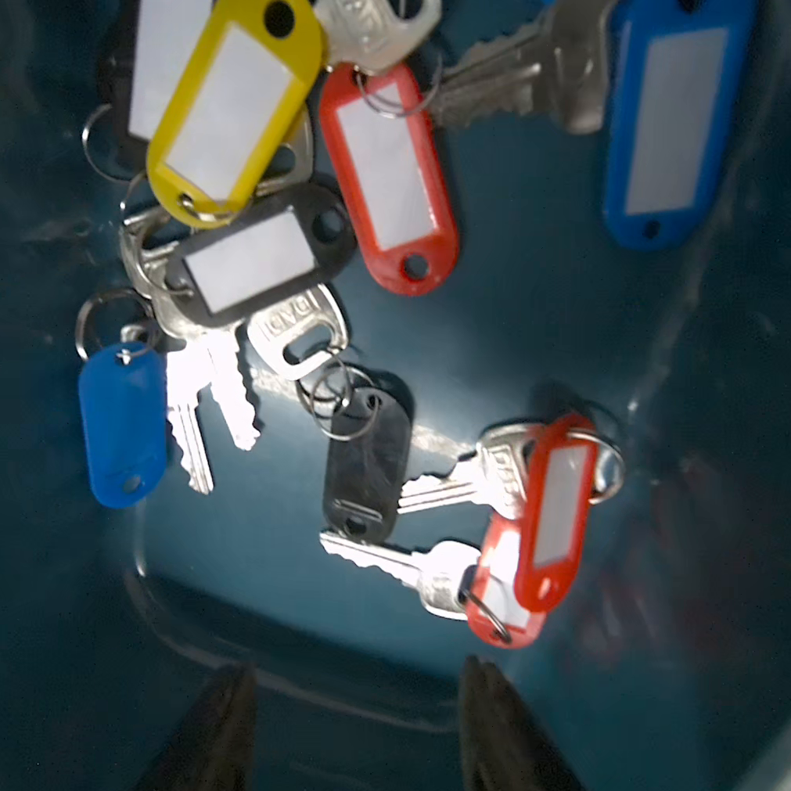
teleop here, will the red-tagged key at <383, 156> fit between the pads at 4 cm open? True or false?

True

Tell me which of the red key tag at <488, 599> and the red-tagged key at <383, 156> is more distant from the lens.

The red key tag

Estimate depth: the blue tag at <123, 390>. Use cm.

13.7 cm

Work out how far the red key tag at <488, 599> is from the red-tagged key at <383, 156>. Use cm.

11.5 cm

